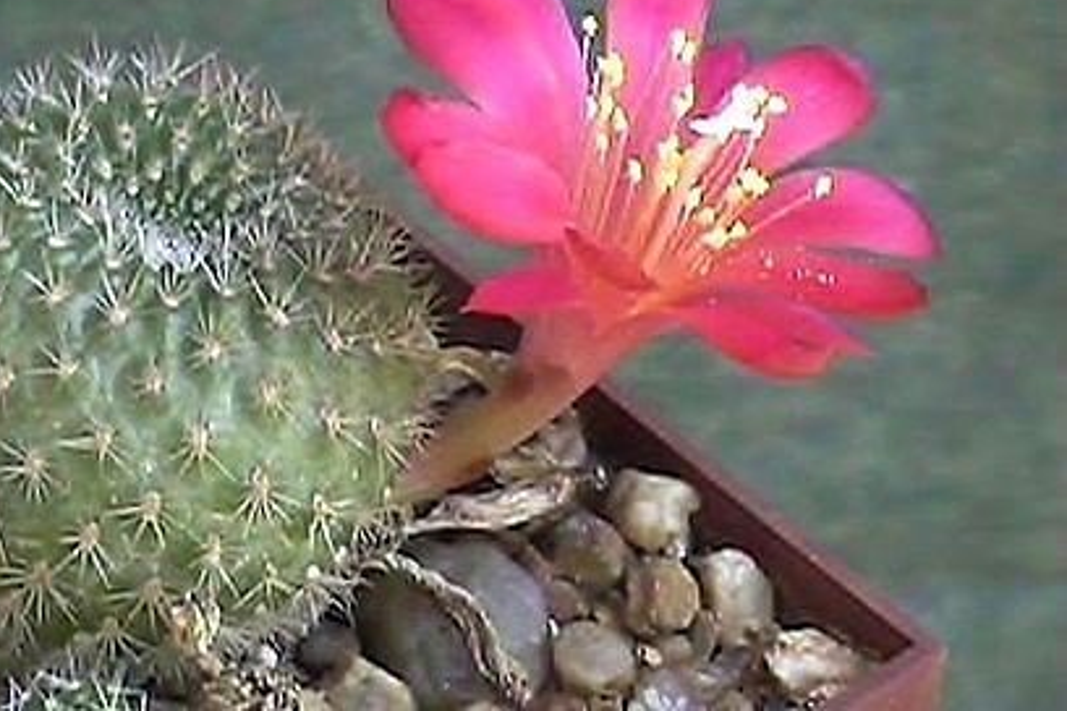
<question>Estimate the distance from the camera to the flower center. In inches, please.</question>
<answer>11.4 in</answer>
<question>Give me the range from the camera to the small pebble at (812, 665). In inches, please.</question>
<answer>12.0 in</answer>
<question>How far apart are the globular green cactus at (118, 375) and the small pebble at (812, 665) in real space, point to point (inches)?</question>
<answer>2.0 in</answer>
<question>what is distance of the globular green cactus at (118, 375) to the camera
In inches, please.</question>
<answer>11.2 in</answer>
